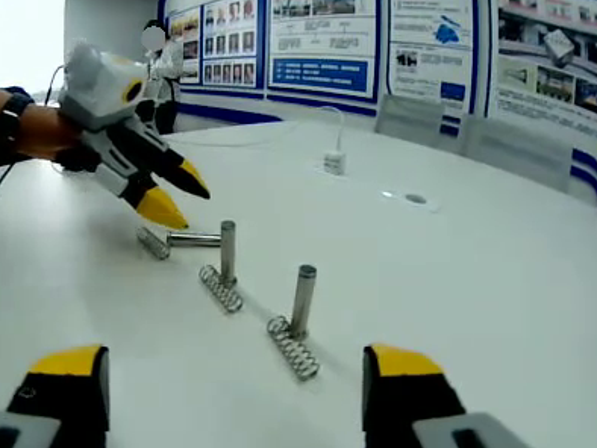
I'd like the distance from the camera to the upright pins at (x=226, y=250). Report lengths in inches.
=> 9.8 in.
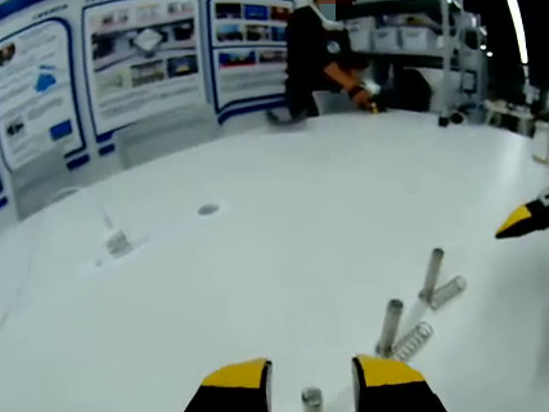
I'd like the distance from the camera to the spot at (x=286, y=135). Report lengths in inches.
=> 38.0 in.
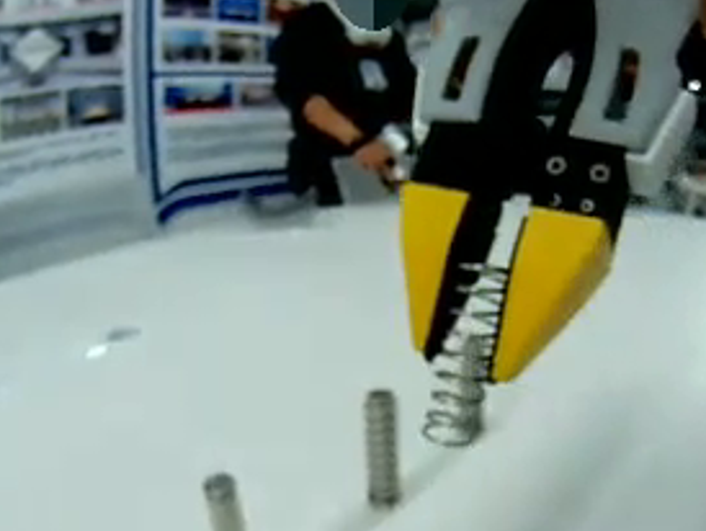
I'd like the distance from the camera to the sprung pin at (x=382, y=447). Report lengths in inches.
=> 9.3 in.
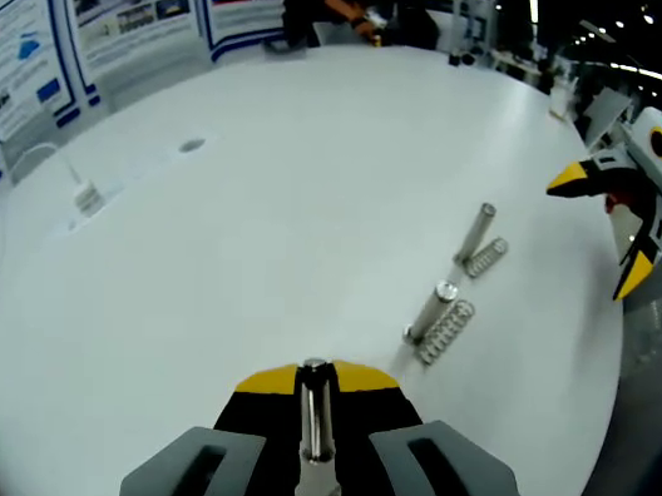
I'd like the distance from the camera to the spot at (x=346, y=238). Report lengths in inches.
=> 8.5 in.
